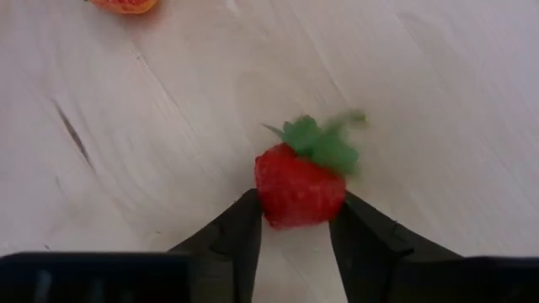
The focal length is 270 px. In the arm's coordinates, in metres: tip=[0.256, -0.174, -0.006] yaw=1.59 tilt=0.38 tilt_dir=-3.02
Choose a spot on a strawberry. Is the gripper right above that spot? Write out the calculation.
Strawberry: pixel (301, 183)
Where the gripper would land: (297, 202)
Error right in the picture ≈ 0.000 m
Error up in the picture ≈ 0.010 m
Picture right, in the arm's axes = (cos(yaw), sin(yaw)) = (cos(1.59), sin(1.59)) = (-0.019, 1.000)
Picture up, in the arm's axes = (-sin(yaw), cos(yaw)) = (-1.000, -0.019)
Move = error right * picture right + error up * picture up = 0.000 * (-0.019, 1.000) + 0.010 * (-1.000, -0.019) = (-0.010, 0.000) m
New position = tip + move = (0.256, -0.174) + (-0.010, 0.000) = (0.246, -0.174) m
Distance to move = sqrt((-0.010)^2 + 0.000^2) = 0.010 m
Lined up (within 0.02 m)? 0.010 < 0.02, so yes
